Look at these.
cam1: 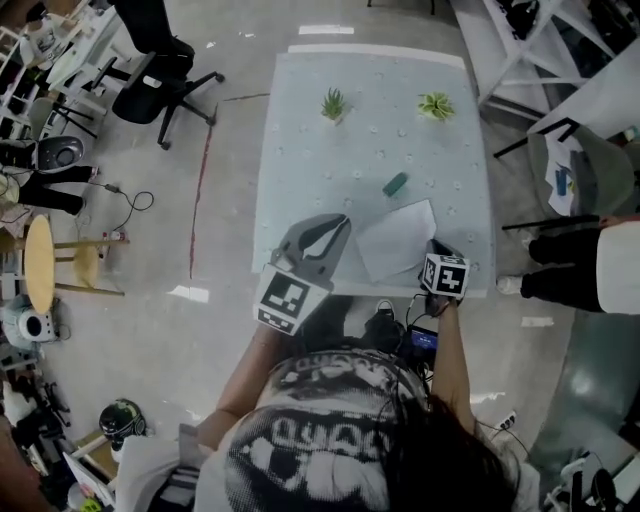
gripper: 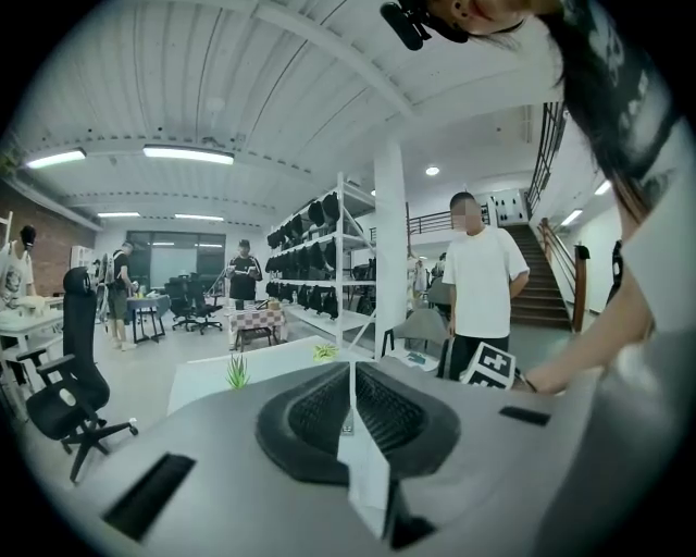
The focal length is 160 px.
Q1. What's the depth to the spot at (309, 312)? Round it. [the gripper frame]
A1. 2.0m

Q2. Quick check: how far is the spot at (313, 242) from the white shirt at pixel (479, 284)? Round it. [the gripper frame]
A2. 1.4m

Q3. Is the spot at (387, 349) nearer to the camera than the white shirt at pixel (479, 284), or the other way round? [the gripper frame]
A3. The white shirt at pixel (479, 284)

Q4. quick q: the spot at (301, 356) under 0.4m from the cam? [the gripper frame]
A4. No

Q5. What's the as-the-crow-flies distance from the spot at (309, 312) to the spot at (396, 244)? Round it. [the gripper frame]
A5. 1.3m

